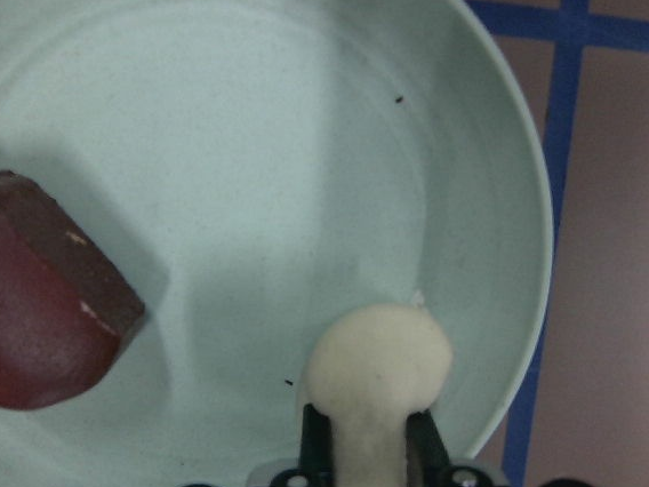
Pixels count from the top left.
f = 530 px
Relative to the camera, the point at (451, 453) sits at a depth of 0.169m.
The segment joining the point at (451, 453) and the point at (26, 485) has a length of 0.132m.
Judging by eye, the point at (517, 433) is 0.193m from the camera.
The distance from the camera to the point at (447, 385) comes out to 0.175m.
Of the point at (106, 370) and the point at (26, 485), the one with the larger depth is the point at (26, 485).
